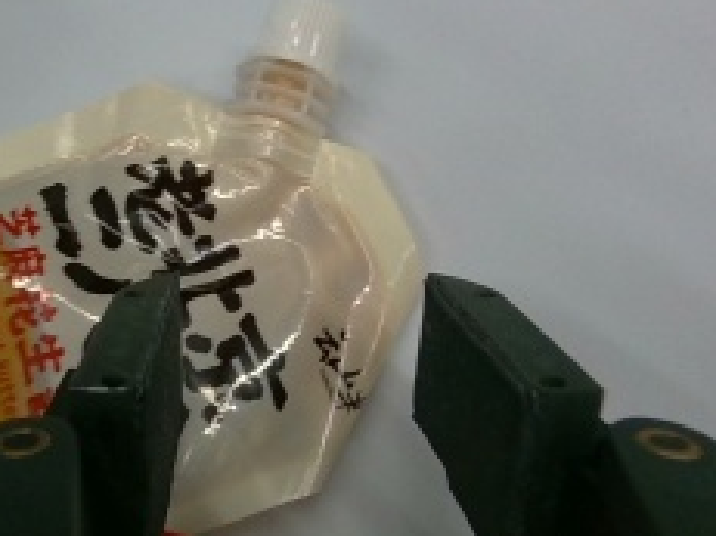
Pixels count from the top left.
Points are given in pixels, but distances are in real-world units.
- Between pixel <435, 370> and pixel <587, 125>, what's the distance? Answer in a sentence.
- The estimated distance from pixel <587, 125> to pixel <435, 370> is 8.8 cm.
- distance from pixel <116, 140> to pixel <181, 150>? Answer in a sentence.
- As the crow flies, pixel <116, 140> to pixel <181, 150> is 1.5 cm.
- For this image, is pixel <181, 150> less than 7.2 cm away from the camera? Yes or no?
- no
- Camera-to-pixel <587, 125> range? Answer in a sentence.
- The photo places pixel <587, 125> at a depth of 15.9 cm.
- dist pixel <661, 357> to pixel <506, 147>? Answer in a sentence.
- The segment joining pixel <661, 357> and pixel <506, 147> has a length of 5.3 cm.
